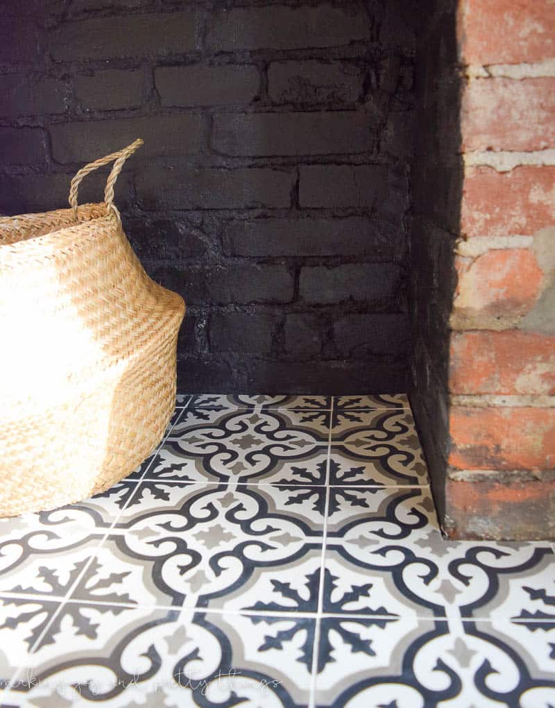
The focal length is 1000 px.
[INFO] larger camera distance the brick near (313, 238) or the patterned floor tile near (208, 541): The brick
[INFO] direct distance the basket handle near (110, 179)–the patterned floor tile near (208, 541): 39 centimetres
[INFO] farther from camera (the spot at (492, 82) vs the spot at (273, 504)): The spot at (273, 504)
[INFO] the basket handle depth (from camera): 105 centimetres
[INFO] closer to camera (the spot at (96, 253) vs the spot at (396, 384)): The spot at (96, 253)
